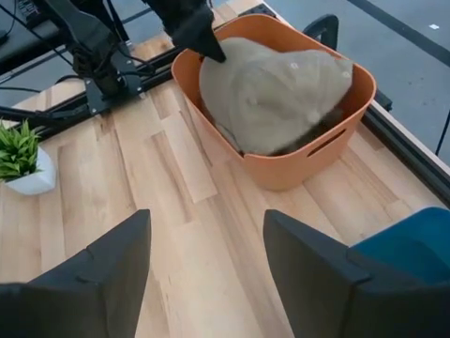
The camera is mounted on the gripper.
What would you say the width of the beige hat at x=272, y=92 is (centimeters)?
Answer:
12.6cm
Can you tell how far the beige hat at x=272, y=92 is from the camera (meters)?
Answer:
0.361m
